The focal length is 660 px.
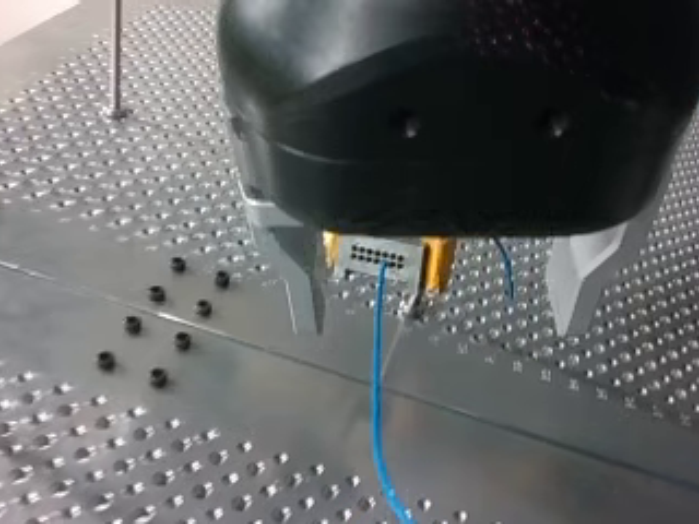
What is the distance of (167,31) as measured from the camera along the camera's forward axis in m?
0.72

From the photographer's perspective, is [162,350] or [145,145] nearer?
[162,350]

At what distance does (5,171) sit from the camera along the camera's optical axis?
19.09 inches

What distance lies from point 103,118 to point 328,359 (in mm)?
302

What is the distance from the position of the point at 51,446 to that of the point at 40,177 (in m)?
0.23

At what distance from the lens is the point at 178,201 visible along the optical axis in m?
0.50

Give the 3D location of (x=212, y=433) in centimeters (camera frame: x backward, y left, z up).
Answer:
(-35.7, 7.2, -9.1)

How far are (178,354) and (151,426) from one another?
5.2cm

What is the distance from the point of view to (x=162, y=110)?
0.60 metres

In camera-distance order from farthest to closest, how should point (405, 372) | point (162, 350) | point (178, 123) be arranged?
point (178, 123), point (405, 372), point (162, 350)

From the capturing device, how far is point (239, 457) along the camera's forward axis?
1.138ft

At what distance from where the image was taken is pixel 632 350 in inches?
19.13

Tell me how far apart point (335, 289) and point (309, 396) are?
0.10m

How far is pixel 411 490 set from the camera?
1.157 ft

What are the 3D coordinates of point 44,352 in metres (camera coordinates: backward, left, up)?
(-0.373, 0.166, -0.050)

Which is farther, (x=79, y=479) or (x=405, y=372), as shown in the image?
(x=405, y=372)

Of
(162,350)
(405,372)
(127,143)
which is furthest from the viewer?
(127,143)

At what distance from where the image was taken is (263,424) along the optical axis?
1.201 feet

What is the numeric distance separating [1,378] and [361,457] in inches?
7.57

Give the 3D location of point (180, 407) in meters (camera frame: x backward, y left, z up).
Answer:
(-0.363, 0.091, -0.078)

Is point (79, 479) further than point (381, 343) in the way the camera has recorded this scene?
No

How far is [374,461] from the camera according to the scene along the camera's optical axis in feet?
1.19

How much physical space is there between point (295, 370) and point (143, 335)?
0.09 meters
